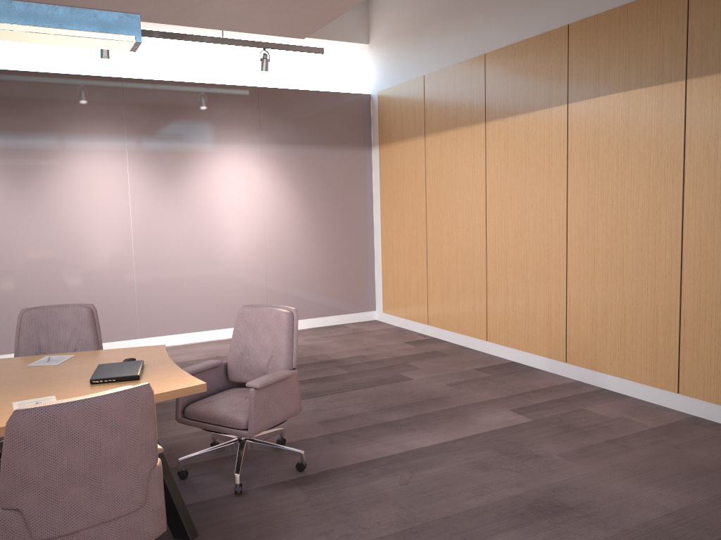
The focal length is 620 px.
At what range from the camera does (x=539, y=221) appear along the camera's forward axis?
5.70 meters

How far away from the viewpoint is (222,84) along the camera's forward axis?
768 centimetres

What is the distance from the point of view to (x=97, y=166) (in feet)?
22.3

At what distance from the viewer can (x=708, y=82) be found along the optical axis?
4.22 metres

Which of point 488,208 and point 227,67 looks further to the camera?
point 227,67

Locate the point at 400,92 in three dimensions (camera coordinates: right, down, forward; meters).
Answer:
(0.49, -2.17, 7.61)

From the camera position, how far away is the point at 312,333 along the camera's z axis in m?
7.78

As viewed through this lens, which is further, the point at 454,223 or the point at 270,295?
the point at 270,295

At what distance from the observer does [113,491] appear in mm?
2227

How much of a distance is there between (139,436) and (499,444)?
8.31 feet

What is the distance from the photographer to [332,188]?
26.7ft

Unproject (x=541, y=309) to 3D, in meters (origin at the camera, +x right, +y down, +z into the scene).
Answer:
(1.67, 0.37, 5.76)

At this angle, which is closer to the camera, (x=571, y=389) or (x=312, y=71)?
(x=571, y=389)

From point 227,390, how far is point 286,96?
481cm

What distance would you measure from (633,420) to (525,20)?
360 cm

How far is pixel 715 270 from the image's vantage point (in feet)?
14.0

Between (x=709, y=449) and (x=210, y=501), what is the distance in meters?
3.02

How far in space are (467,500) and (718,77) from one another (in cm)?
320

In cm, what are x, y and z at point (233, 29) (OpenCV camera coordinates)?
(-108, -205, 531)

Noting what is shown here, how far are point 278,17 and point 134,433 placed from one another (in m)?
3.83

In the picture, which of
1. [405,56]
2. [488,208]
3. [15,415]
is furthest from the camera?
[405,56]

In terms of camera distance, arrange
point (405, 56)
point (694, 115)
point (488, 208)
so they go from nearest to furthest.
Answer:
point (694, 115) < point (488, 208) < point (405, 56)

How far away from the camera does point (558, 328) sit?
5.59 m
